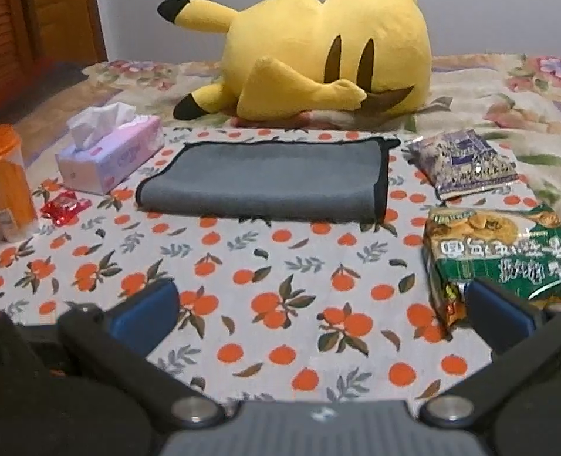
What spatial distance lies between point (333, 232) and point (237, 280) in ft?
0.381

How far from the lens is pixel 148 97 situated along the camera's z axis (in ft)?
3.174

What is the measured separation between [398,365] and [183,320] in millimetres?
187

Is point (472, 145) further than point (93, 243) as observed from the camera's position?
Yes

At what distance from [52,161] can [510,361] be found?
782 millimetres

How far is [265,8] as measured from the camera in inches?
28.38

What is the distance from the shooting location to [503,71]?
0.867 m

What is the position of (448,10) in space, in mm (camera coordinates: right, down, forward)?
(666, -867, 1498)

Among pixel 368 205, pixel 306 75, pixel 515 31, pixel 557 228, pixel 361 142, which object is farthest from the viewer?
pixel 515 31

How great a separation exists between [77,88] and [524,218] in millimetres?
1011

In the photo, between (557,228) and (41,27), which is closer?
(557,228)

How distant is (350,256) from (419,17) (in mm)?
483

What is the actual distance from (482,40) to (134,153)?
1527mm

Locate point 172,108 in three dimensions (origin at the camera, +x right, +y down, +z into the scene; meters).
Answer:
(-0.239, -0.253, 0.902)

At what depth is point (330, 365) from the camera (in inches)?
12.55

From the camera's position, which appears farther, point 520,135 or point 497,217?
point 520,135

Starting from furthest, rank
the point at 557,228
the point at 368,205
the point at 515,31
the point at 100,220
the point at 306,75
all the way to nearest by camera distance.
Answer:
1. the point at 515,31
2. the point at 306,75
3. the point at 100,220
4. the point at 368,205
5. the point at 557,228

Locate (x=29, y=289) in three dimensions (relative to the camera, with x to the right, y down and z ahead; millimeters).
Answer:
(-278, 74, 421)

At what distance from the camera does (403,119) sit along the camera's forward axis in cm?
73.6

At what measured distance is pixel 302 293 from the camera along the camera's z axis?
0.392 metres

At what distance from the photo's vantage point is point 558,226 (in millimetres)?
355

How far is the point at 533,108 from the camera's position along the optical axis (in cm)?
71.8

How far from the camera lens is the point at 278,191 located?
50.5cm
